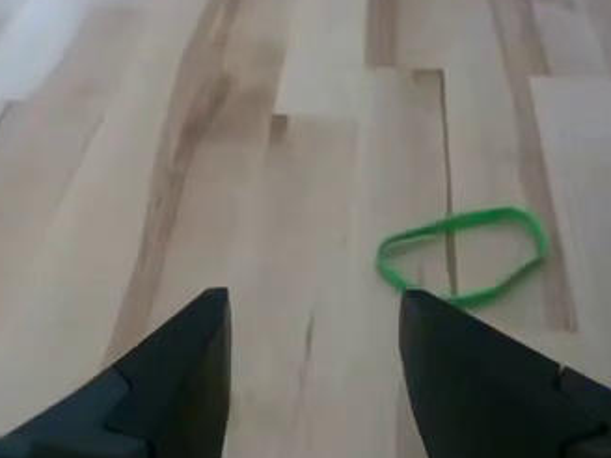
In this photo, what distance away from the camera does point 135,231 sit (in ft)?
0.855

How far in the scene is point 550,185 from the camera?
10.99 inches

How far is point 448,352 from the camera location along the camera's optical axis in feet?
0.282

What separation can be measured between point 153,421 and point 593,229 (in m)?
0.245

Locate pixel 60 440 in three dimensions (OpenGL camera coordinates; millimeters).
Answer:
(-23, -20, -56)

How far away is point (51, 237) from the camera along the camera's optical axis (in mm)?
258

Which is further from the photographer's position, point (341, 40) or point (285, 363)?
point (341, 40)

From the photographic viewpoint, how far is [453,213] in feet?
0.880

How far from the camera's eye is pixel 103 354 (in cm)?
22.4

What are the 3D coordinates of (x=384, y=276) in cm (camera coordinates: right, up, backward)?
(3.1, -1.9, -24.7)

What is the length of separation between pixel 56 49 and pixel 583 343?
1.025 feet

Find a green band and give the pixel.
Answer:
(462, 254)

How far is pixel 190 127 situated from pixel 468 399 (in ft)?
0.811

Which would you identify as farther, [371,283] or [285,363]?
[371,283]

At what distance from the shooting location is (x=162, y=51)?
34.3 cm

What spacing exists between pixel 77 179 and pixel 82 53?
0.104m

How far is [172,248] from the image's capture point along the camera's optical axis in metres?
0.255
